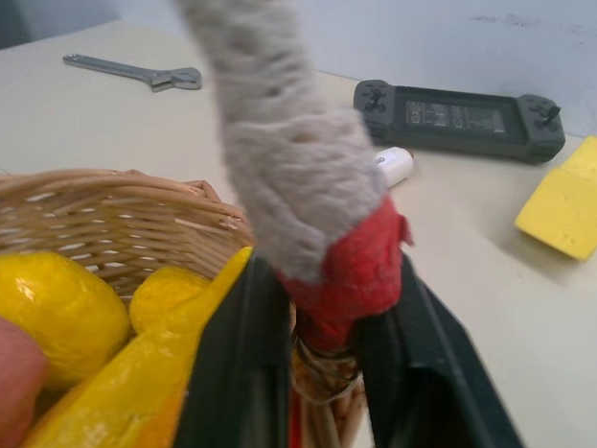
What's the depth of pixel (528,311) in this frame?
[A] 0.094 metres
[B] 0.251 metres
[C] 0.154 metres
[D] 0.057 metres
B

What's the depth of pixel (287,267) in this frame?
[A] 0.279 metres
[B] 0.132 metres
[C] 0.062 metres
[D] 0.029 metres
C

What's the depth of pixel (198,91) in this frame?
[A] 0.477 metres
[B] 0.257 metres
A

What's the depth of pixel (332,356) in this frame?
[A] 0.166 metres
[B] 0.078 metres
B

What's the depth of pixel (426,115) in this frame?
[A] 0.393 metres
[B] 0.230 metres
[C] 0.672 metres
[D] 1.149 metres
A

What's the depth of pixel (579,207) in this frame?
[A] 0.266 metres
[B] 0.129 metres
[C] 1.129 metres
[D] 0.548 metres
A

